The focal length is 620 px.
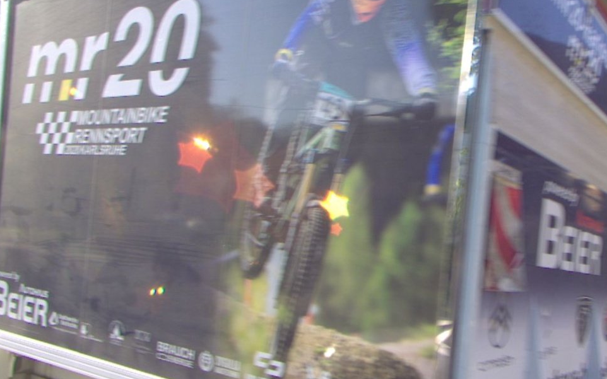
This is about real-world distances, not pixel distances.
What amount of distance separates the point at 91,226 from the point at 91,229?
0.02m

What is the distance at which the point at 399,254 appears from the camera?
2382mm

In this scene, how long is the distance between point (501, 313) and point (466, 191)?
0.54 metres

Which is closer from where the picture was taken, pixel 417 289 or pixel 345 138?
pixel 417 289

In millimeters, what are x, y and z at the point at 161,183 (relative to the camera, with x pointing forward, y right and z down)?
(3382, -698, -18)

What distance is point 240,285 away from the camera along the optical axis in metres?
2.93

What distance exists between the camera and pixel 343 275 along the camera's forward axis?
2.55 meters

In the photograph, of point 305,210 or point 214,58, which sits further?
point 214,58

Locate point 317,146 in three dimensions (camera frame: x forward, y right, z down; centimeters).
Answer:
(275, 7, -17)

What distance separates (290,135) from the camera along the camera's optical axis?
282 centimetres

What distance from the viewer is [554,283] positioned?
9.18 ft

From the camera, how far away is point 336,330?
253 centimetres

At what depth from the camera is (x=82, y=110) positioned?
3952 mm

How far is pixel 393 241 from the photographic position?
7.93 feet

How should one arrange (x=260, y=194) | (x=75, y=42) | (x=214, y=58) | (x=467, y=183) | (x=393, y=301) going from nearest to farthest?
1. (x=467, y=183)
2. (x=393, y=301)
3. (x=260, y=194)
4. (x=214, y=58)
5. (x=75, y=42)

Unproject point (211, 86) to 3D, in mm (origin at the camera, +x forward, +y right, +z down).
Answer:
(3213, -419, -462)

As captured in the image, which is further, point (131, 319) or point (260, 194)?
point (131, 319)

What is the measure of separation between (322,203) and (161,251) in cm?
104

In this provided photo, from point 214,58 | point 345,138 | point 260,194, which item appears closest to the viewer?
point 345,138

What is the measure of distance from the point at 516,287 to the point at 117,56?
2.54 m

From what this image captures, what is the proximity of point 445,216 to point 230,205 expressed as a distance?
1125 mm

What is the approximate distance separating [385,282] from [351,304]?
174 mm

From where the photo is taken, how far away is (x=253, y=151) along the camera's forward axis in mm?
2981
